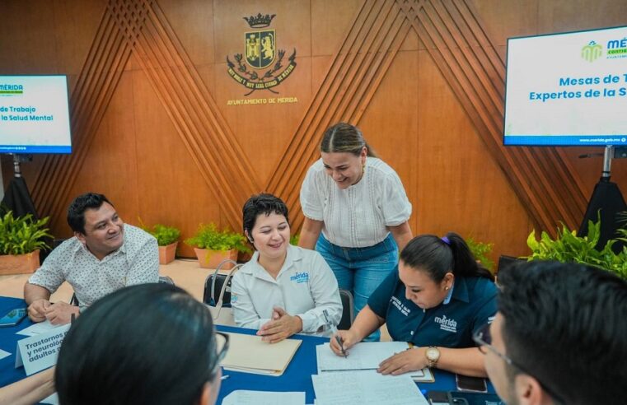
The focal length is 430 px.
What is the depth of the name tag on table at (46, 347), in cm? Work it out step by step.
Edges: (16, 346), (69, 328)
True span across the line of sight ≈ 19.4 cm
Apparent span = √((69 - 16)² + (346 - 328)²) = 56 px
Distance from the camera = focal length × true span / apparent span = 430 × 19.4 / 56 = 149.0 cm
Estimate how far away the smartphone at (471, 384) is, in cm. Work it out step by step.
Edges: (456, 383), (487, 385)
True span across the line of sight ≈ 9.9 cm
Apparent span = √((487 - 456)² + (385 - 383)²) = 31 px
Distance from the camera = focal length × true span / apparent span = 430 × 9.9 / 31 = 137.3 cm
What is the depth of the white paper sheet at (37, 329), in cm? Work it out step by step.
Edges: (19, 335), (57, 324)
True span across the line of sight ≈ 16.6 cm
Apparent span = √((57 - 19)² + (335 - 324)²) = 40 px
Distance from the camera = focal length × true span / apparent span = 430 × 16.6 / 40 = 178.5 cm
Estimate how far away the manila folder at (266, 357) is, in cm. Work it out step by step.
Edges: (225, 332), (302, 340)
True span across the line of sight ≈ 27.7 cm
Apparent span = √((302 - 225)² + (340 - 332)²) = 77 px
Distance from the camera = focal length × true span / apparent span = 430 × 27.7 / 77 = 154.7 cm
